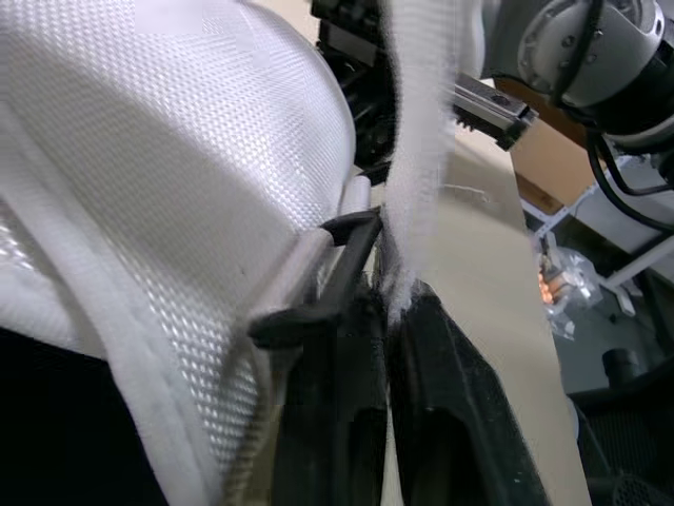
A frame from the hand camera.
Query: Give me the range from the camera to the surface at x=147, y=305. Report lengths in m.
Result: 0.062
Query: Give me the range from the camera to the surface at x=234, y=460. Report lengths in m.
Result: 0.068
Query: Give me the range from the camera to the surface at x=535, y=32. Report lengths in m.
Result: 0.188
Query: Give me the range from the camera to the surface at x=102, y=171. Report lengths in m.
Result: 0.065
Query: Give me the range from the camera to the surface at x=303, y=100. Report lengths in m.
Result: 0.110
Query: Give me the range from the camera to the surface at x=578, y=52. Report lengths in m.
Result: 0.187
